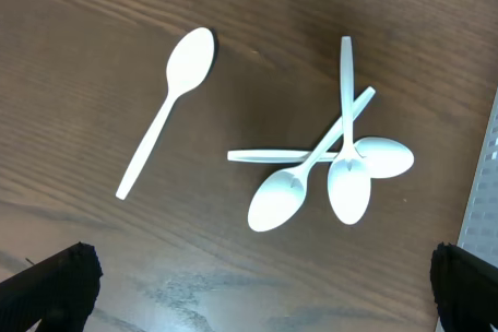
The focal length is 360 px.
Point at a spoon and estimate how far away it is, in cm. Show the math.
Pixel: (189, 62)
Edge pixels: (121, 199), (207, 28)
Size in the image = √((207 - 121)² + (199 - 28)²) = 191 px
Real size ≈ 17.1 cm
Distance = focal length × real size / size in the image = 360 × 17.1 / 191 = 32.2 cm
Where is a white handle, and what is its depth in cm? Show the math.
Pixel: (147, 142)
Edge pixels: (120, 197), (171, 96)
Size in the image = √((171 - 120)² + (197 - 96)²) = 113 px
Real size ≈ 10.0 cm
Distance = focal length × real size / size in the image = 360 × 10.0 / 113 = 31.9 cm
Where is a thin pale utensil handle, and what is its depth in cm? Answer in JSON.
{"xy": [364, 98], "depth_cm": 33.0}
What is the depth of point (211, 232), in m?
0.306
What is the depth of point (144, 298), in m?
0.294
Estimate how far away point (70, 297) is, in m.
0.083
